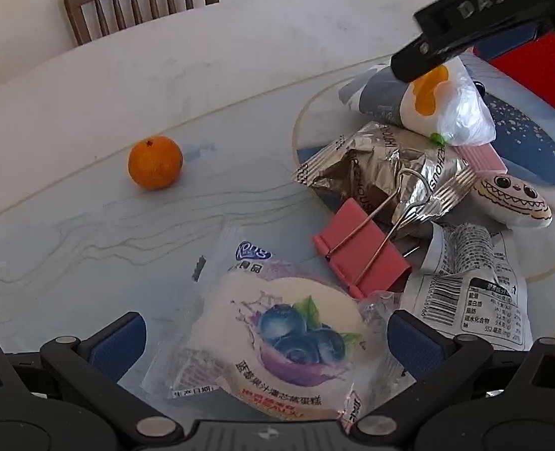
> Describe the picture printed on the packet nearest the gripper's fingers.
It shows blue blueberries with green leaves.
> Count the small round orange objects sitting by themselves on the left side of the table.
One
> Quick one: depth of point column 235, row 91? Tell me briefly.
The depth is 32.7cm.
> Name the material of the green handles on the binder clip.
The handles are silver metal, not green.
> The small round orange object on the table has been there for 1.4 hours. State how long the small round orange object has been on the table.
It has been on the table for 1.4 hours.
